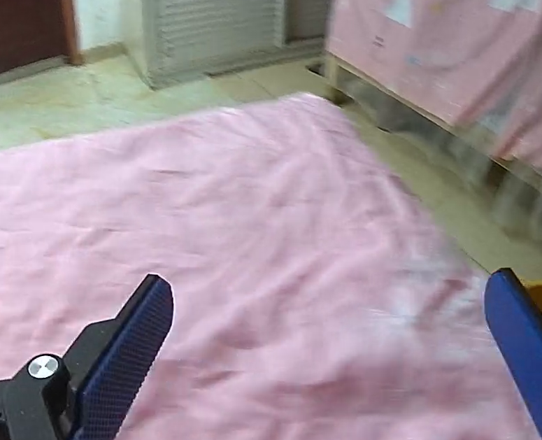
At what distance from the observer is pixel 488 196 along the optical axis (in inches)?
53.64

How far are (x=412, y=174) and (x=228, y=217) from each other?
1375 millimetres

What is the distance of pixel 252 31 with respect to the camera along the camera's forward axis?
2086mm

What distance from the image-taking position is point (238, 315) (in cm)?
22.0

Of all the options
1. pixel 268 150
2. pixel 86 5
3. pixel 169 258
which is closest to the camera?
pixel 169 258

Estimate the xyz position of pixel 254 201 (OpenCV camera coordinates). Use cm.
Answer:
(-1.1, -1.2, 28.8)

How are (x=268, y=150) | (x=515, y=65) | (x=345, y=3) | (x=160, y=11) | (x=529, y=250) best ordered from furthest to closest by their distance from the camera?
(x=160, y=11), (x=345, y=3), (x=529, y=250), (x=515, y=65), (x=268, y=150)

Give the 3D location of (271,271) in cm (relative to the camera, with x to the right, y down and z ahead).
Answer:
(0.0, 3.0, 24.5)

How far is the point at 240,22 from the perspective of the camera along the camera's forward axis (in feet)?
6.623

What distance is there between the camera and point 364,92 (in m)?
1.764

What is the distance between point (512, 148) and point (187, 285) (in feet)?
4.002

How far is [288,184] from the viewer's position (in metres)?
0.296

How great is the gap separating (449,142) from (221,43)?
1.267 metres

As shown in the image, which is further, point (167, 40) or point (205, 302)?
point (167, 40)

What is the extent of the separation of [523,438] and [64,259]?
27.1cm

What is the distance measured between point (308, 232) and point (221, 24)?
6.521ft

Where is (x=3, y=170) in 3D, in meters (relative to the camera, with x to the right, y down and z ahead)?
(-0.224, -0.033, 0.307)

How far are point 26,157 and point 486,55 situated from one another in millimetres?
1298

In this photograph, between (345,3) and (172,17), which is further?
(172,17)

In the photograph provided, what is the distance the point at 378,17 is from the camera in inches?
56.76

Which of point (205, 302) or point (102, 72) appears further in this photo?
point (102, 72)

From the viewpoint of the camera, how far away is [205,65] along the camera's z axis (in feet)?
6.849

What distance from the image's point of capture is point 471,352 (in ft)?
0.625
